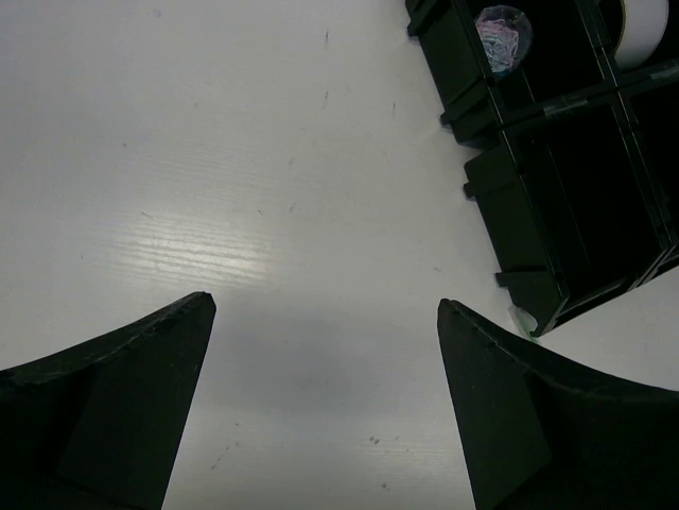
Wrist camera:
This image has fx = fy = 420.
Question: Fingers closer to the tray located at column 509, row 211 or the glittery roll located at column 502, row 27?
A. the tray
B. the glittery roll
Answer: A.

